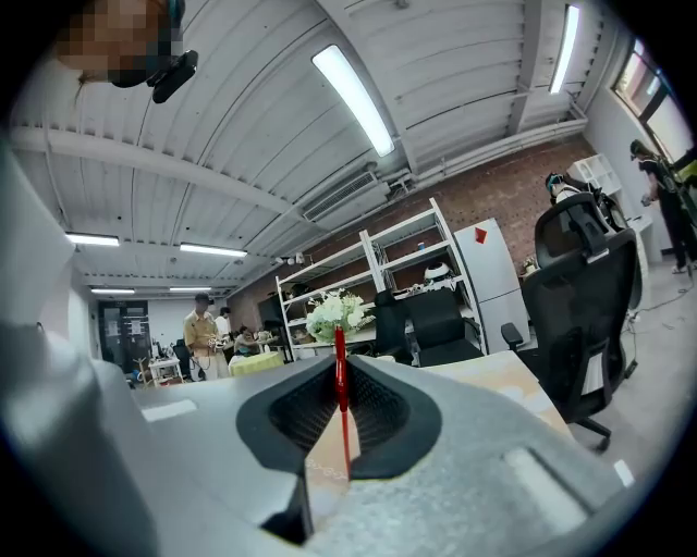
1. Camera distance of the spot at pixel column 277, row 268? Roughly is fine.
3.90 meters
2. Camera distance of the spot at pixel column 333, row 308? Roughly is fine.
0.56 meters
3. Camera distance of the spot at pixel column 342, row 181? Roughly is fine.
2.27 meters
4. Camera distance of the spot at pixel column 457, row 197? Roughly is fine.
2.09 meters
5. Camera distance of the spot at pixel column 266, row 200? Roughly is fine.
2.07 meters
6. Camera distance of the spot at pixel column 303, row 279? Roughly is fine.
3.18 meters
